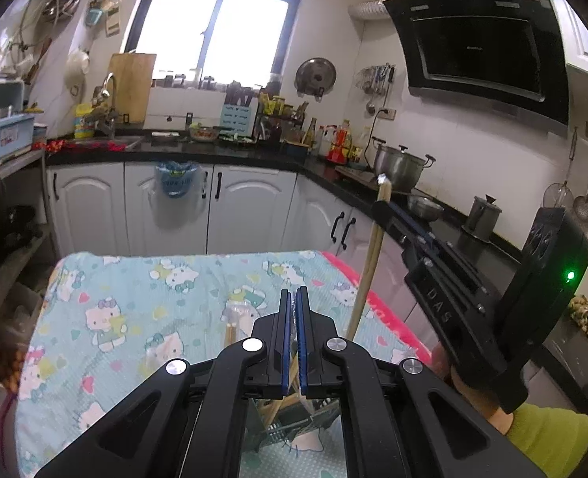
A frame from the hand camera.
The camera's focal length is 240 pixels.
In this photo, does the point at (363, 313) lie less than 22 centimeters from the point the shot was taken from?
No
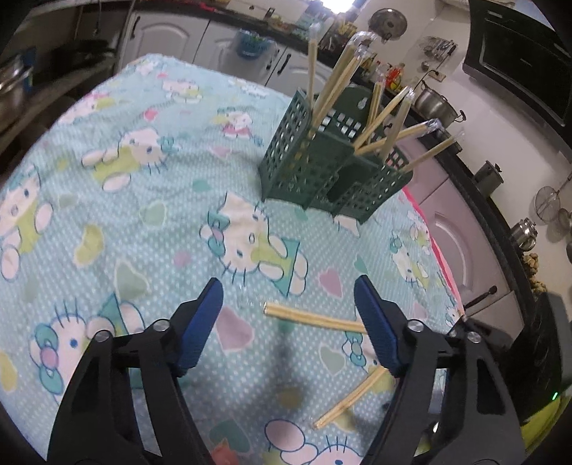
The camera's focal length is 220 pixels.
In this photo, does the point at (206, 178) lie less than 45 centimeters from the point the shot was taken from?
Yes
